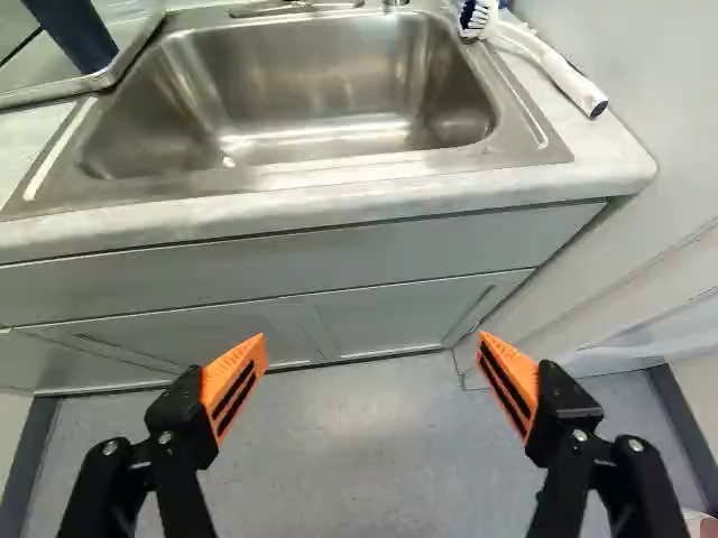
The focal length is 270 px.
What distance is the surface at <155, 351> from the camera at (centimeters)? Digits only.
62
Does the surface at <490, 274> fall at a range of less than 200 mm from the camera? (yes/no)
no
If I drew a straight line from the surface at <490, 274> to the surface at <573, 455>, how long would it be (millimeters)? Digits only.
395
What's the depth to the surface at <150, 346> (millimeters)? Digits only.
585
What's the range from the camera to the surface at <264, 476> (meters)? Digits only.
0.87
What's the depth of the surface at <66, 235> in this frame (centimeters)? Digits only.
26
